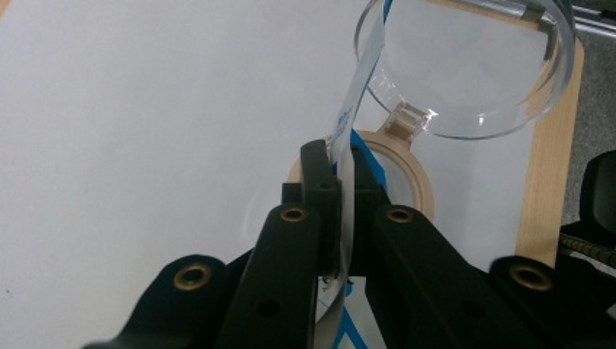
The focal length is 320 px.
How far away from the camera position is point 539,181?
271mm

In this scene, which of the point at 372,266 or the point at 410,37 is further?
the point at 410,37

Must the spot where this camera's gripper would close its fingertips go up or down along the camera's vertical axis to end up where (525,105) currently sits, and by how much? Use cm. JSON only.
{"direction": "up", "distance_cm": 3.0}

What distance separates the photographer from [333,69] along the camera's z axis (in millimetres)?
288

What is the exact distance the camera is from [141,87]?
28.2 centimetres

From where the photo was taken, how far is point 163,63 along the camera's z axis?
287 mm

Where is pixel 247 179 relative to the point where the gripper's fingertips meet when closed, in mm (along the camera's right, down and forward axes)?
(-60, 2, 152)

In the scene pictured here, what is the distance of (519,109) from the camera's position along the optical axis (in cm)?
12.9

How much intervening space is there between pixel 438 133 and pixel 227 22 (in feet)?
0.774

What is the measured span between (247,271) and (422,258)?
0.115ft

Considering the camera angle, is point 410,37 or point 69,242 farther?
point 410,37

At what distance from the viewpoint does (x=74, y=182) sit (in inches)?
10.31

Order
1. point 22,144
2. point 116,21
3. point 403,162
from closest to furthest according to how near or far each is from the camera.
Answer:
1. point 403,162
2. point 22,144
3. point 116,21

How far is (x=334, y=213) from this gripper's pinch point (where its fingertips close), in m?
0.025

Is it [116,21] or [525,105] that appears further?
[116,21]

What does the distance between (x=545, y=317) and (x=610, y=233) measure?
1.121 feet

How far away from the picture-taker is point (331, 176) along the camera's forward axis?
0.313ft

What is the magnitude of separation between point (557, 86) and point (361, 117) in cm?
17.4

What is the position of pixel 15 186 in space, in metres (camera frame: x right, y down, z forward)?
(-0.244, 0.010, 0.261)

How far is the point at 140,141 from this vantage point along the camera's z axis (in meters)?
0.270

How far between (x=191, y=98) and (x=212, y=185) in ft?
0.271

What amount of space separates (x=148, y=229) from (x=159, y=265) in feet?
0.100

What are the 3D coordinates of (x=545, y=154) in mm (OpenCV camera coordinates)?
(211, -18, 277)

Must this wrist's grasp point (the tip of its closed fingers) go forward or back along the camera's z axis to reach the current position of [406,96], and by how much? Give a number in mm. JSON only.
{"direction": "forward", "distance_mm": 46}

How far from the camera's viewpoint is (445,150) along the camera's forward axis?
27.2 cm

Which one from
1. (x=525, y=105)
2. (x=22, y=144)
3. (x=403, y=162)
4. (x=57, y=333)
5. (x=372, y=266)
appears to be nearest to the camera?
(x=372, y=266)

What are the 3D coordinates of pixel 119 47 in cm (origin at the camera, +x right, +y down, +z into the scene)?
(-17.5, -11.9, 29.1)
